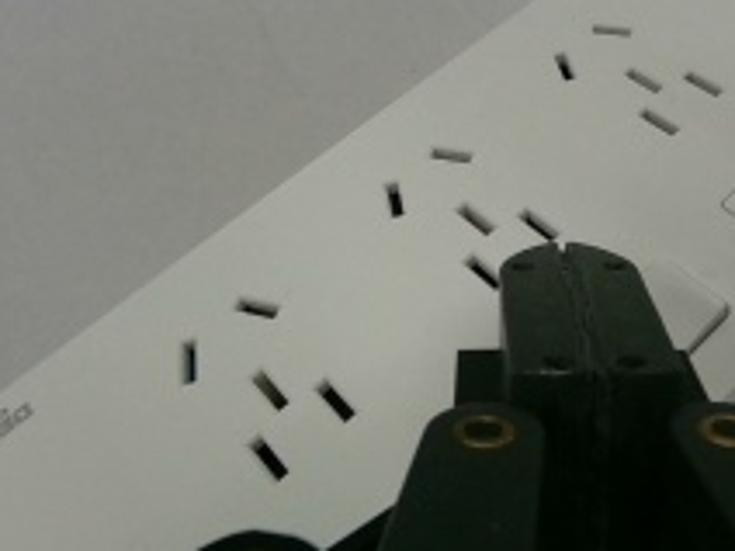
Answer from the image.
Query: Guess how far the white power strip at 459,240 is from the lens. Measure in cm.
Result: 12.5 centimetres.
